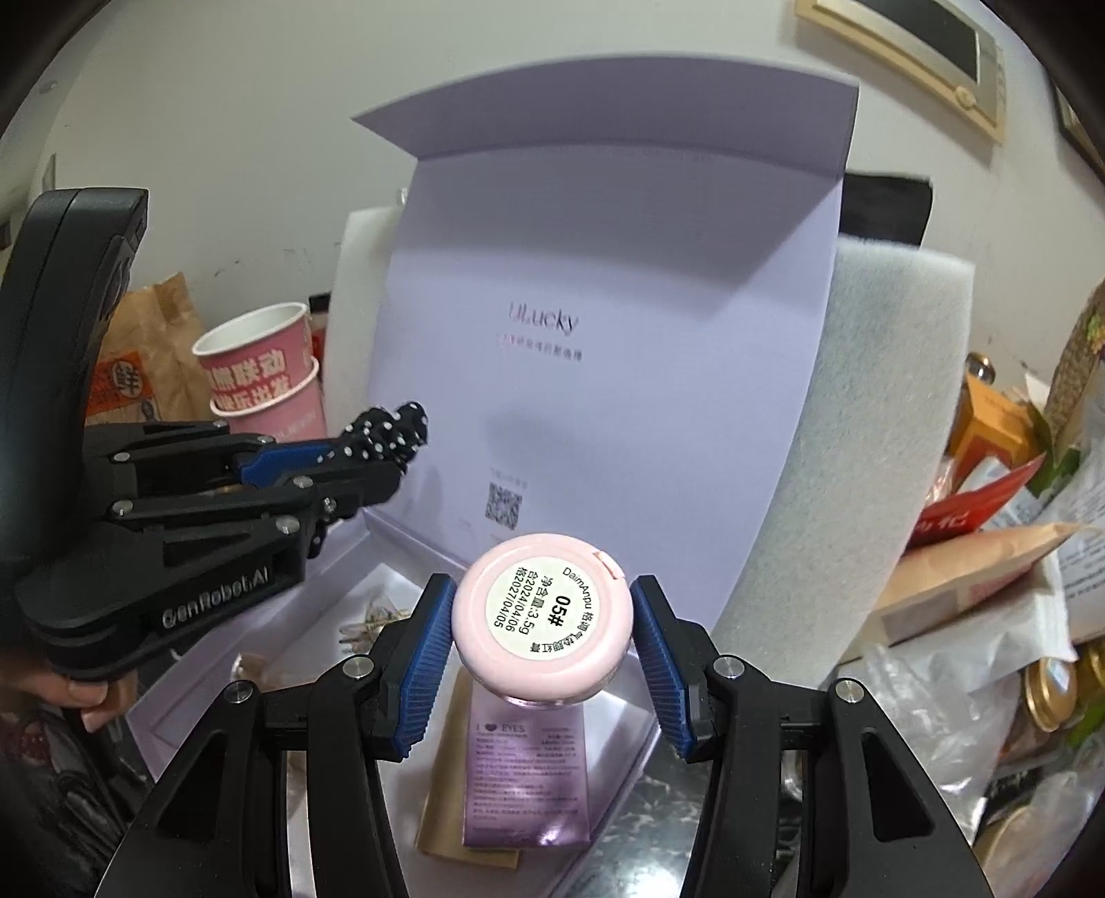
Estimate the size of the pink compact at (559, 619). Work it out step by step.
True span ≈ 4.5 cm
Opposite edges: (452, 619), (632, 619)
Span in the image = 632 - 452 = 180 px
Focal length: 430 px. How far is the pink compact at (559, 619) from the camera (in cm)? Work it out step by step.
Depth = focal length * true span / span in the image = 430 * 4.5 / 180 = 10.8 cm
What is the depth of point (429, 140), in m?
0.171
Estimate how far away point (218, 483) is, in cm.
13.1
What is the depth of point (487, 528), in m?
0.215
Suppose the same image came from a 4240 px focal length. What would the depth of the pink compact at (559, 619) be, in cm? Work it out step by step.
Depth = focal length * true span / span in the image = 4240 * 4.5 / 180 = 106.0 cm
